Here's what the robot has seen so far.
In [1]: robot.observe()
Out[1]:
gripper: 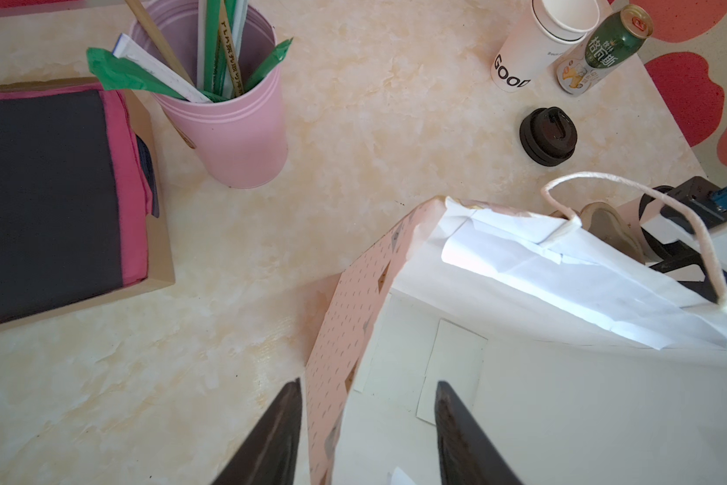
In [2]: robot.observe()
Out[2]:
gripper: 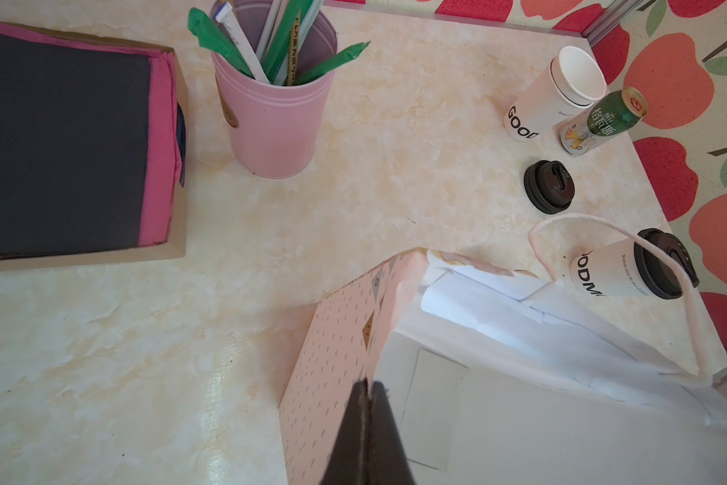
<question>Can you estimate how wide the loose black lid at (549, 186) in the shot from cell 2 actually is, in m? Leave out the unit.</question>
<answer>0.086</answer>
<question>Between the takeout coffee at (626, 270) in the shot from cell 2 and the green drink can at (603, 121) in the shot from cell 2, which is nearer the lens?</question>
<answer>takeout coffee</answer>
